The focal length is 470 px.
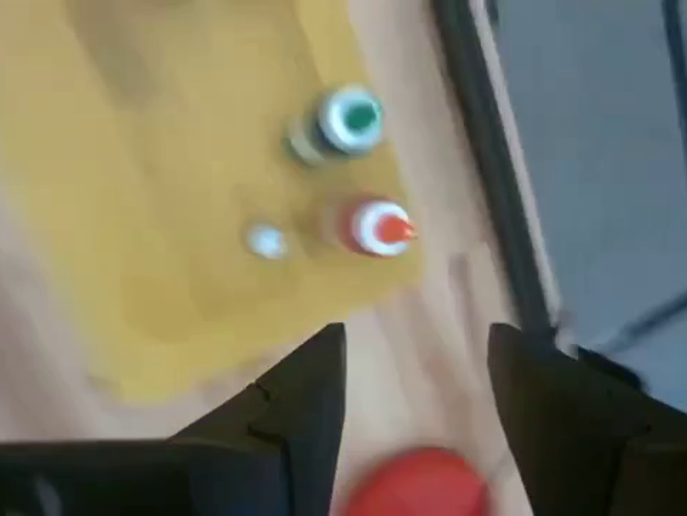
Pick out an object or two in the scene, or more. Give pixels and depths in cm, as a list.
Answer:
- green-capped bottle (342,122): 24.2 cm

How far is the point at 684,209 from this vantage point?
154.5 cm

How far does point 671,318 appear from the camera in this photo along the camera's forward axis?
1.585m

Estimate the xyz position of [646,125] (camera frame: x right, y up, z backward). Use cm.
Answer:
(99.3, 43.5, -144.9)

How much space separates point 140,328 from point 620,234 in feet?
5.124

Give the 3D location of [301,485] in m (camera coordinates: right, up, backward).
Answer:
(-0.006, -0.033, -0.068)

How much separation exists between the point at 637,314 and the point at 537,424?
175.9 centimetres

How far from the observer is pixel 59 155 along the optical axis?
27.7 centimetres

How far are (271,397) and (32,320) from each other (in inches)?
10.82

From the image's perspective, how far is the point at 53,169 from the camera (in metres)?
0.277

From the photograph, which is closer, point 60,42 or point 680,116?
point 60,42

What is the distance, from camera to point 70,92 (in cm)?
27.5

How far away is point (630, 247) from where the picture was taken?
4.868 feet

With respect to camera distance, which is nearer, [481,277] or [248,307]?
[248,307]

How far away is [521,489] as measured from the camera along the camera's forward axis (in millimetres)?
409

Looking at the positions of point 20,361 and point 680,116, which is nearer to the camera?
point 20,361

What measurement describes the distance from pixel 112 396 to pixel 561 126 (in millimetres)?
1397

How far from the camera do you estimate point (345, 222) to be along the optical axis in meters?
0.265
